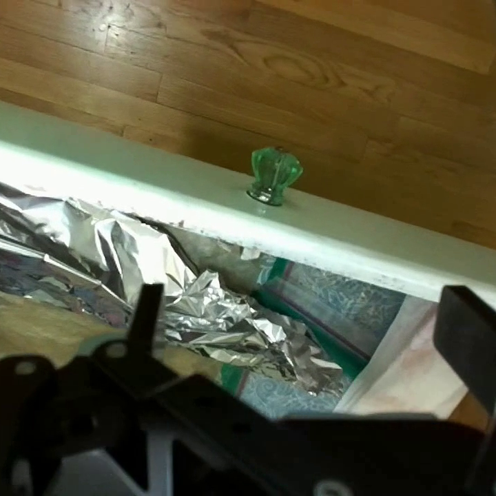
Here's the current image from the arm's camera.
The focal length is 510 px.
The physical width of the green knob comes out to 0.026 meters.
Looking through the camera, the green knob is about 0.304 meters away.
